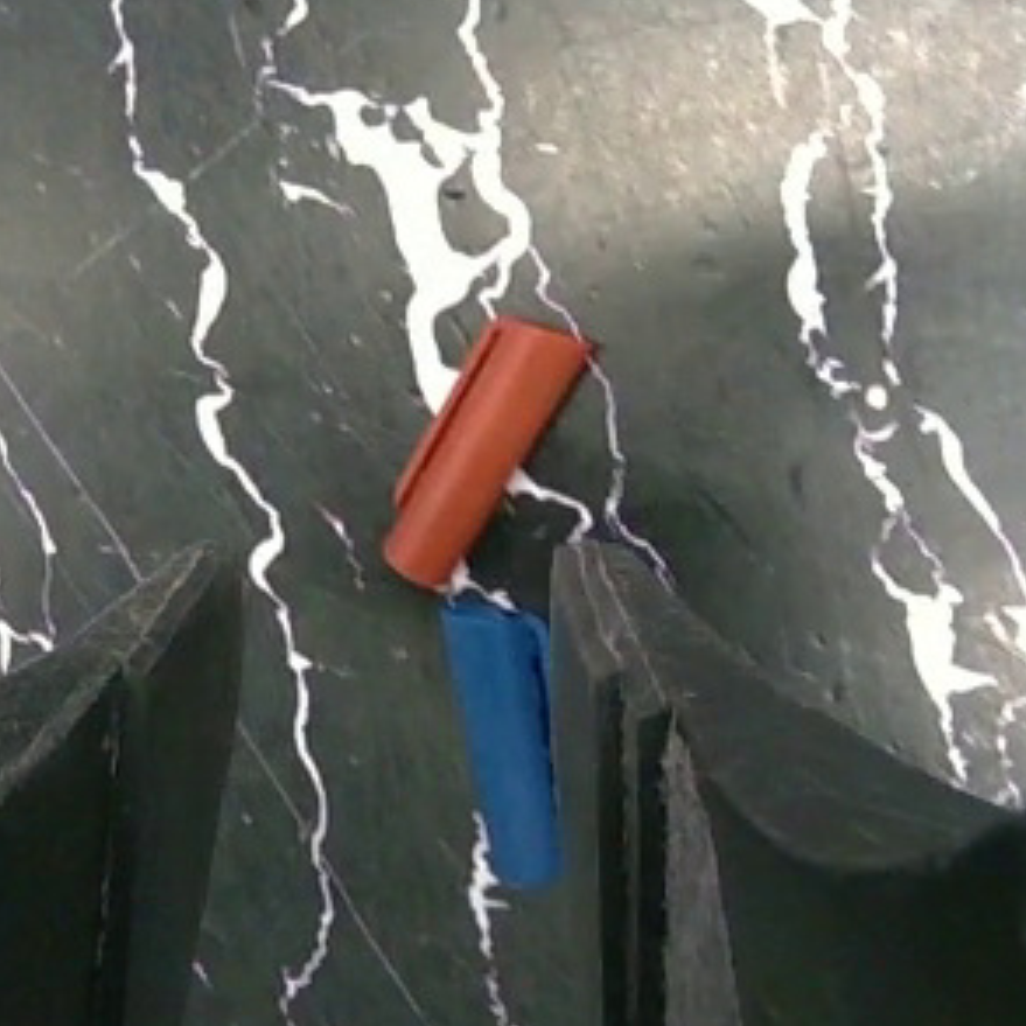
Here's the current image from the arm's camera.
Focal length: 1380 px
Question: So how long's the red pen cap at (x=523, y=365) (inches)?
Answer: 1.6 inches

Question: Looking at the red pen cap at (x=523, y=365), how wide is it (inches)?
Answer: 0.5 inches

